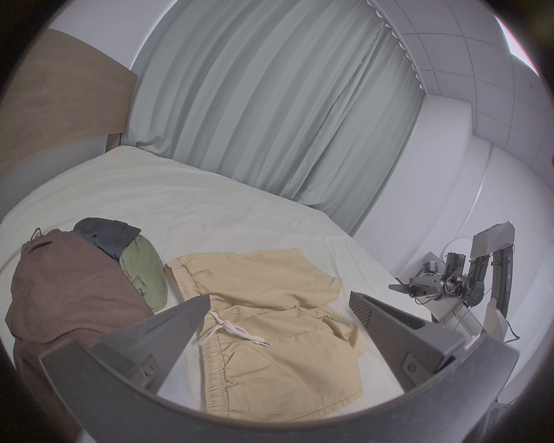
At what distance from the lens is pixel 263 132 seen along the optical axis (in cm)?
103.6

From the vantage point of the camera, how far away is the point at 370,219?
6.366 feet

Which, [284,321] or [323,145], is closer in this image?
[284,321]

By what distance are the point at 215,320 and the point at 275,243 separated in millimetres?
385

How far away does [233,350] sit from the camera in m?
0.200

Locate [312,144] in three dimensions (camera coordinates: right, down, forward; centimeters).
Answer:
(30.9, -67.3, 120.3)

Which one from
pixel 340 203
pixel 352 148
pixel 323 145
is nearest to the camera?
pixel 323 145

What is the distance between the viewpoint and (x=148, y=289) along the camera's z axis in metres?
0.189

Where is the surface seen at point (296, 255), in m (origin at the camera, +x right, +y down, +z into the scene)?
(0.074, 0.131, 0.567)

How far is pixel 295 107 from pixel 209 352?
1.388m

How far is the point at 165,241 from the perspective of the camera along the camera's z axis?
0.323m

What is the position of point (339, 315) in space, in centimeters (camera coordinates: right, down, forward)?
(18.2, 27.2, 37.4)

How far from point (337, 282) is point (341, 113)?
53.34 inches

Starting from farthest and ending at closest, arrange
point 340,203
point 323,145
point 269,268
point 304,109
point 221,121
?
1. point 340,203
2. point 323,145
3. point 304,109
4. point 221,121
5. point 269,268

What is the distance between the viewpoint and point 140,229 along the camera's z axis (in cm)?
26.8

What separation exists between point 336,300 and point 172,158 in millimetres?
1254

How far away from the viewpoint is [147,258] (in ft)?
0.733

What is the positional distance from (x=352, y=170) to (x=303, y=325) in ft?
5.462

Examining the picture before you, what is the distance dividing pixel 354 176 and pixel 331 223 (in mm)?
676

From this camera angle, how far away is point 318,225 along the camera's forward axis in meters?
1.120

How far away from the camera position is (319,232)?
963mm

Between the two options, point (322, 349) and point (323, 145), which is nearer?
point (322, 349)

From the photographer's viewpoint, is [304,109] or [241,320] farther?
[304,109]
